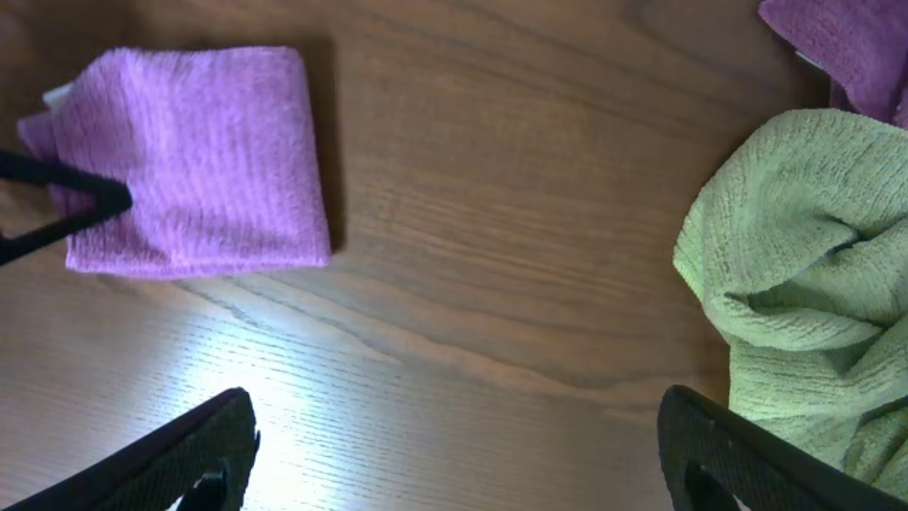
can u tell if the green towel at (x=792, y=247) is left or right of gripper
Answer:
right
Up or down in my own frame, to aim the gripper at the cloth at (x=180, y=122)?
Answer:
up
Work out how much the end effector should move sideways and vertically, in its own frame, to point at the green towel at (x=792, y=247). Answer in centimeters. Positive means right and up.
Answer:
[20, -4]
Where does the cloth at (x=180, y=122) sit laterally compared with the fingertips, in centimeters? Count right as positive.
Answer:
-16
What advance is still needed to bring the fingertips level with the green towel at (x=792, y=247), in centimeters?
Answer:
18
